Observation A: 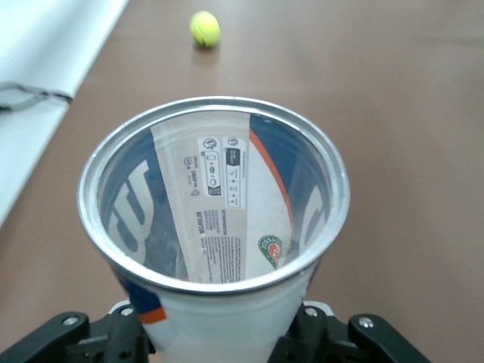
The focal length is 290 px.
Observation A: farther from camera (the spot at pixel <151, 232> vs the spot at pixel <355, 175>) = the spot at pixel <355, 175>
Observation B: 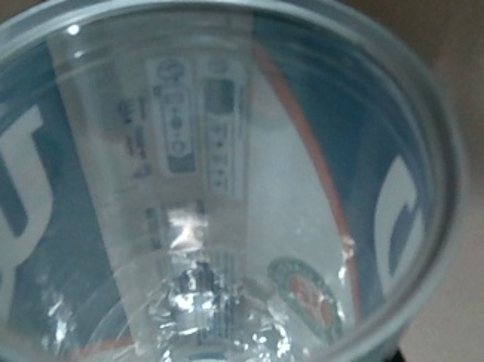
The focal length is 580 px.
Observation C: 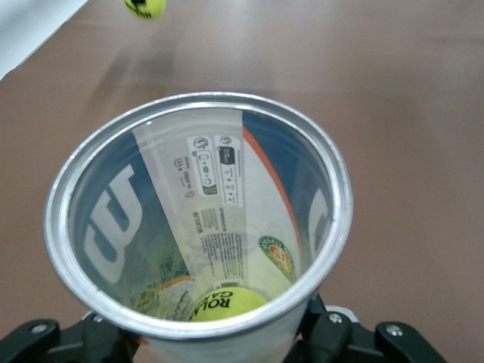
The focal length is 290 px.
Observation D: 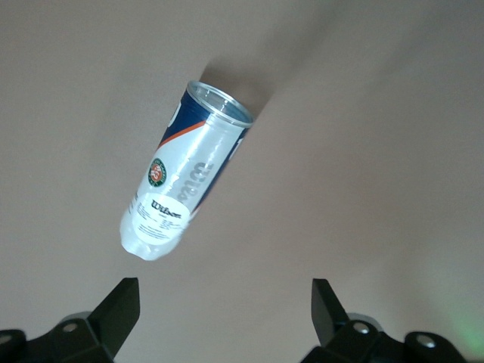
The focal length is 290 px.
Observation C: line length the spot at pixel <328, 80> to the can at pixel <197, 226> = 41.3 cm
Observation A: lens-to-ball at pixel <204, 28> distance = 64.7 cm
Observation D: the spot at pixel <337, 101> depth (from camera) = 32.1 cm
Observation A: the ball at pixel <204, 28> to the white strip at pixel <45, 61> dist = 35.7 cm
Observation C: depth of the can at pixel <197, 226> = 16.6 cm
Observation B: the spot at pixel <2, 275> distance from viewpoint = 12.2 cm
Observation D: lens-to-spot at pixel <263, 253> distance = 42.2 cm
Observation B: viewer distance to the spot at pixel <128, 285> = 15.8 cm
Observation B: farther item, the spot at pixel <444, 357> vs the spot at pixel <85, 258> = the spot at pixel <444, 357>
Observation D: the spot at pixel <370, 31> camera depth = 28.9 cm
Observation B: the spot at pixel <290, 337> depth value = 17.2 cm
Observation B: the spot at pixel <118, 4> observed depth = 10.1 cm
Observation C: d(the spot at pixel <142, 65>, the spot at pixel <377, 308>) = 50.6 cm
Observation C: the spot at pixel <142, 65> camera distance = 51.3 cm
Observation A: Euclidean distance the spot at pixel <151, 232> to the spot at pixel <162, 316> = 6.6 cm
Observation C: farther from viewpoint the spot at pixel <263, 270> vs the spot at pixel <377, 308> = the spot at pixel <377, 308>
